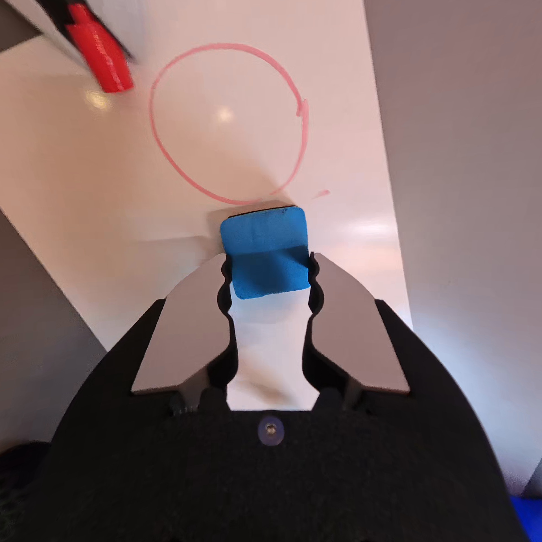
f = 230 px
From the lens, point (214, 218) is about 148 mm away.
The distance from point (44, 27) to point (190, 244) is 111 mm.
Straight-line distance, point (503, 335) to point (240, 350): 220 mm.
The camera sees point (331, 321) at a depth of 82 mm.
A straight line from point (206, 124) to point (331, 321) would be 127 mm long.
